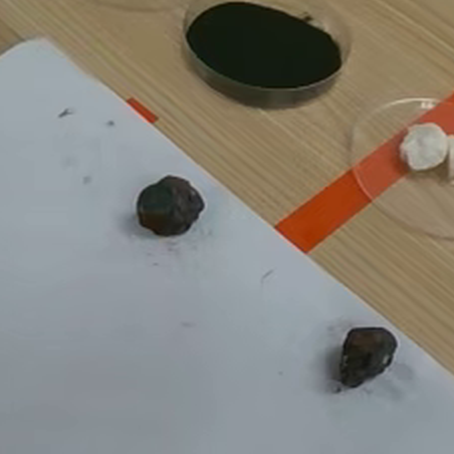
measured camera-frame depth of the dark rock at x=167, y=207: 33.5 cm
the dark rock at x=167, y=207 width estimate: 2.6 cm
